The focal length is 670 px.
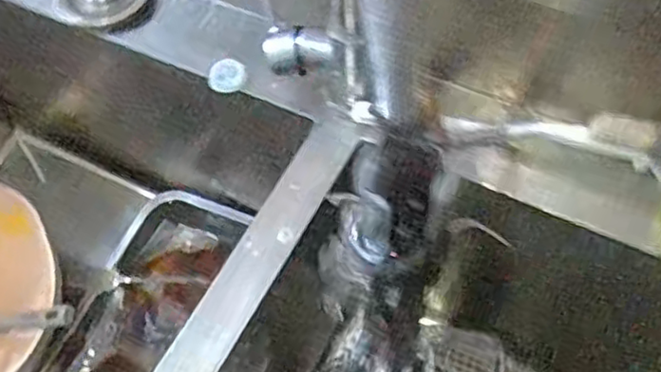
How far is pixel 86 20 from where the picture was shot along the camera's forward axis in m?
0.643

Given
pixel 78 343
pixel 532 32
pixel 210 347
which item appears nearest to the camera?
pixel 210 347

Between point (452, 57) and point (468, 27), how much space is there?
0.028 m

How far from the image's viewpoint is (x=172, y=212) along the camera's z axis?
793mm

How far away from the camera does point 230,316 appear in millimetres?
474

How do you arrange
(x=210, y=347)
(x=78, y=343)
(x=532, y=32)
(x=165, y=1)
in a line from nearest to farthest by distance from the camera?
1. (x=210, y=347)
2. (x=532, y=32)
3. (x=165, y=1)
4. (x=78, y=343)

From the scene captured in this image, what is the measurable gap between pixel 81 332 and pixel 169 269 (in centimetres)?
11.8

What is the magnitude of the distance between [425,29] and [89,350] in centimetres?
48.2

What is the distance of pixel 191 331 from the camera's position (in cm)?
47.0

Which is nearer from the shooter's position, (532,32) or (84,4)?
(532,32)

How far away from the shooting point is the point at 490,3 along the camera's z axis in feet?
1.756

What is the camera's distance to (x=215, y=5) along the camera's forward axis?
2.057ft

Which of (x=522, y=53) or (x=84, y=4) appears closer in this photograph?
(x=522, y=53)

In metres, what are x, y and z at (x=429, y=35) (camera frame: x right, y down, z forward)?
(0.080, -0.121, 0.538)

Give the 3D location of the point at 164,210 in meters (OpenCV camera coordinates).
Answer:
(-0.197, 0.029, 0.792)

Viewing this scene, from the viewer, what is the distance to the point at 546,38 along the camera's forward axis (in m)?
0.533

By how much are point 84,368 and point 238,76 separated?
0.359 meters

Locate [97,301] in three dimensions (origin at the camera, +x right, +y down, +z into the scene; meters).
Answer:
(-0.258, 0.128, 0.738)

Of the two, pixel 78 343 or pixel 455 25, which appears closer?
pixel 455 25

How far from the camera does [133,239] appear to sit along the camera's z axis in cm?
77.9

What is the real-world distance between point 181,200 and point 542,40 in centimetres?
45.9

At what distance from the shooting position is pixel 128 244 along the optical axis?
2.555ft

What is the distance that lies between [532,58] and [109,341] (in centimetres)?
52.1
